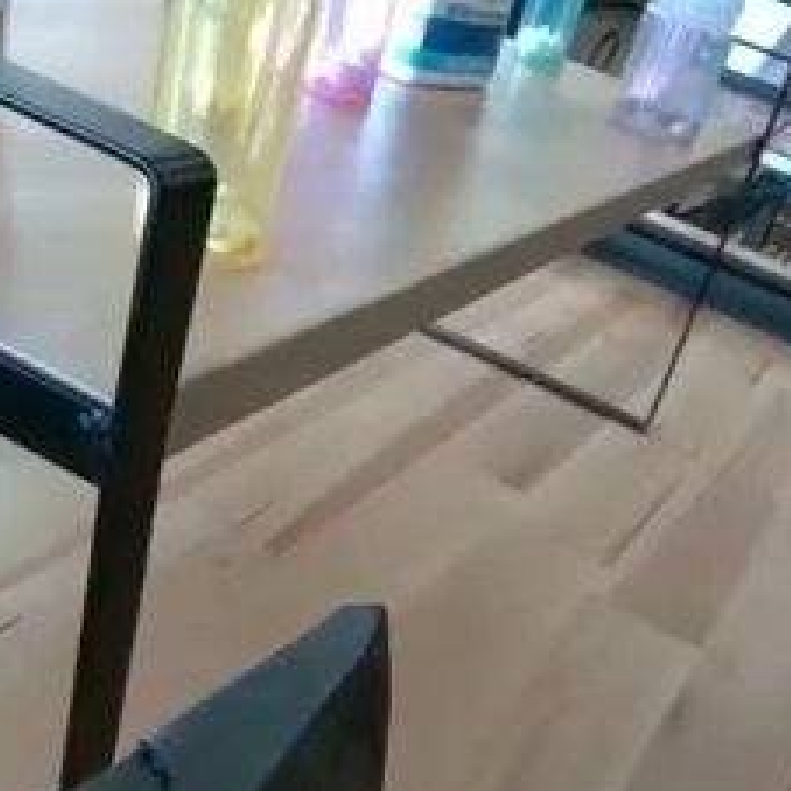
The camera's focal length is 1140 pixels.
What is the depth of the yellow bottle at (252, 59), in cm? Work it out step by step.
Physical size: about 2.1 cm
Edge pixels: (163, 37), (303, 72)
Size in pixels = sqrt((303 - 163)^2 + (72 - 37)^2) = 144 px
Distance from the camera = focal length * physical size / size in pixels = 1140 * 2.1 / 144 = 16.6 cm
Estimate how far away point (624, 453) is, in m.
0.51
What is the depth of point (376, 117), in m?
0.30
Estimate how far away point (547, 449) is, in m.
0.49
